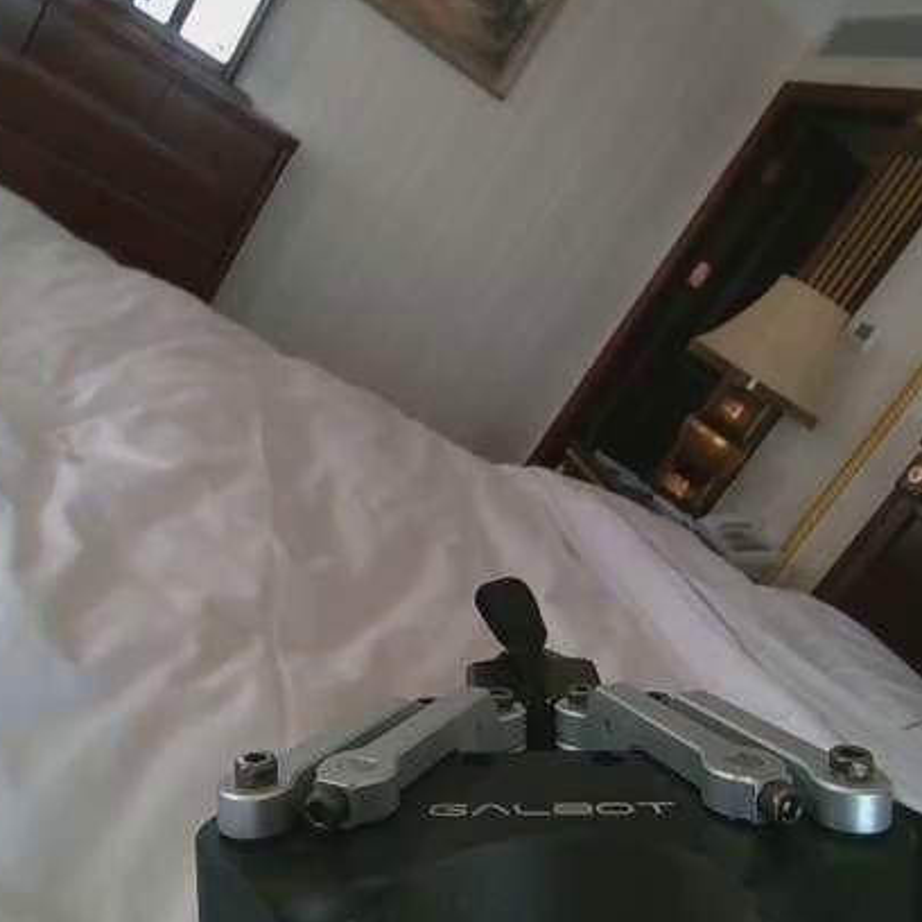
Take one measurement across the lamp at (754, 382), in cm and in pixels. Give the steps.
Real size: about 60.0 cm
Opposite edges: (674, 446), (844, 311)
Size in pixels = sqrt((844 - 674)^2 + (446 - 311)^2) = 217 px
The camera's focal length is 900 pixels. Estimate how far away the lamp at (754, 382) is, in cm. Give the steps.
Depth = focal length * real size / size in pixels = 900 * 60.0 / 217 = 248.8 cm
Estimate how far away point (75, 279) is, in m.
1.141
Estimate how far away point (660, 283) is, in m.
3.635
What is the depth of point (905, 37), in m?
3.026
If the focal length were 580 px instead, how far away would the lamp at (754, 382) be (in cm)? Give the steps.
Depth = focal length * real size / size in pixels = 580 * 60.0 / 217 = 160.4 cm
